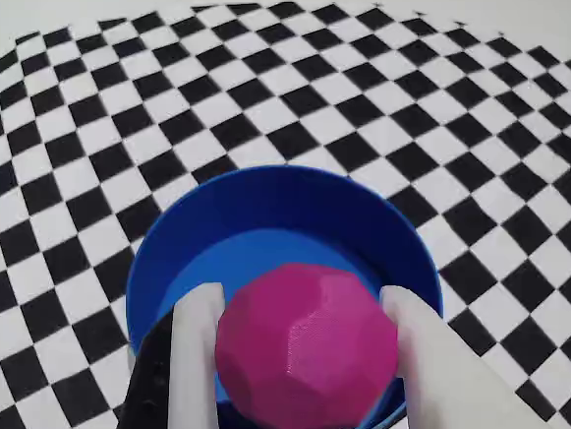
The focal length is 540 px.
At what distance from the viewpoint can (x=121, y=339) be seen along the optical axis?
7.68 inches

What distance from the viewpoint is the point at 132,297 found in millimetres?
162

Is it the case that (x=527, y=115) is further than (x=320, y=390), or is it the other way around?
(x=527, y=115)

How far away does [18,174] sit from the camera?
0.785 ft

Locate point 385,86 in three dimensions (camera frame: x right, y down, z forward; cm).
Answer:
(5.3, -6.8, 27.7)

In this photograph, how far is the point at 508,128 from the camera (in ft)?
0.853

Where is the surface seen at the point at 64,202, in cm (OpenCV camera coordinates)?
(-10.5, -0.6, 23.2)

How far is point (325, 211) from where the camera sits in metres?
0.204

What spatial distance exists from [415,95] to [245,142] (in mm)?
94

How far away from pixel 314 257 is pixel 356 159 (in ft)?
0.185

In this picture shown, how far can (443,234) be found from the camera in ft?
0.732

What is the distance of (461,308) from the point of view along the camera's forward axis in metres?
0.204

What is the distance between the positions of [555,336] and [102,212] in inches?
8.03

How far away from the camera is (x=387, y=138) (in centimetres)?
25.5

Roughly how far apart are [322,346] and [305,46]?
238mm

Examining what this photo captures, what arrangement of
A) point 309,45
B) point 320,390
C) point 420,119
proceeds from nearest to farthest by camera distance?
point 320,390, point 420,119, point 309,45

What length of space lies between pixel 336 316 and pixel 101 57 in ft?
0.848

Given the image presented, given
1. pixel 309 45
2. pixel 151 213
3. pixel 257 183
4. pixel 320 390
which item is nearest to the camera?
pixel 320 390

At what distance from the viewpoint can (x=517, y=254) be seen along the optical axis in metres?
0.217

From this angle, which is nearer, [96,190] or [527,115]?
[96,190]

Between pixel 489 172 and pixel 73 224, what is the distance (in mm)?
196

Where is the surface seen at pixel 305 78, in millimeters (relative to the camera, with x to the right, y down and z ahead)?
(10, -72, 279)

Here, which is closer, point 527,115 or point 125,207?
point 125,207
